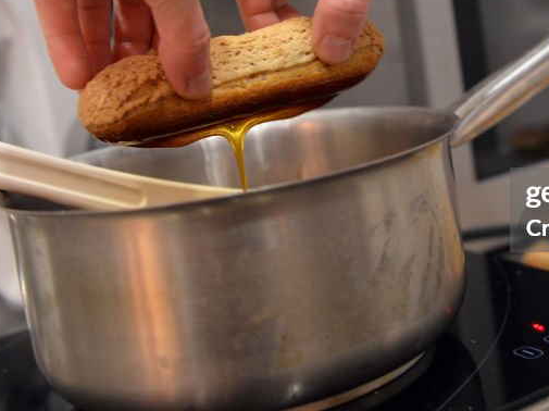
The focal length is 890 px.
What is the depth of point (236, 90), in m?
0.52
